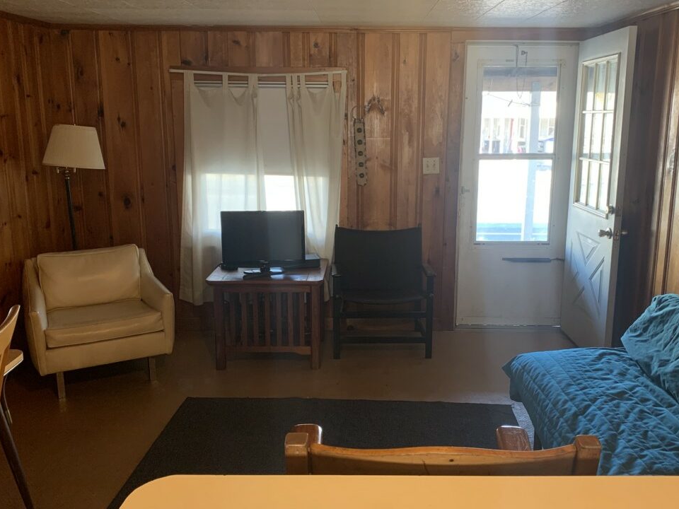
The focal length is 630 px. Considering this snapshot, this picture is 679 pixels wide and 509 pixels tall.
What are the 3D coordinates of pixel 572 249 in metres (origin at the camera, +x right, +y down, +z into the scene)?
(1.59, -0.03, 4.25)

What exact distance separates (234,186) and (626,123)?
8.38ft

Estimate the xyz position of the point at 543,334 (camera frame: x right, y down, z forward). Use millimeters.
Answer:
(1492, 587, 4548)

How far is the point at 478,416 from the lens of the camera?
10.9 feet

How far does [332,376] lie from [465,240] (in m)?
1.47

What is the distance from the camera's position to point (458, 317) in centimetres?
470

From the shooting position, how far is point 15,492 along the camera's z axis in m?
2.68

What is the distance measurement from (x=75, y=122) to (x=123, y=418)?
2.18 m

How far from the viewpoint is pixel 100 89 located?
4.39 m

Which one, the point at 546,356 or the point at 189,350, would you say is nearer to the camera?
the point at 546,356

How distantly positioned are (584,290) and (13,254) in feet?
11.8

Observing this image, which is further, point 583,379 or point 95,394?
point 95,394

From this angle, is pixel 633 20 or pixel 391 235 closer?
pixel 633 20

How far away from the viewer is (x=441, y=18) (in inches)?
149

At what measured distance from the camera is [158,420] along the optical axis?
3.33 m

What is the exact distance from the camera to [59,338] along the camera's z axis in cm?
346

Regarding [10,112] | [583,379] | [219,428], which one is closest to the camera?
[583,379]

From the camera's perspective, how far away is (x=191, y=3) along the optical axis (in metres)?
3.38

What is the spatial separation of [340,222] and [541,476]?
11.5 feet

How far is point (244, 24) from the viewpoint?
4168 millimetres

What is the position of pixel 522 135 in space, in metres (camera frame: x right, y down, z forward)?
(1.29, -0.84, 4.41)

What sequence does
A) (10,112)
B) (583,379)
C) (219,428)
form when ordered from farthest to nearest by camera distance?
(10,112) → (219,428) → (583,379)

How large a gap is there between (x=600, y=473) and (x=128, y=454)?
82.6 inches
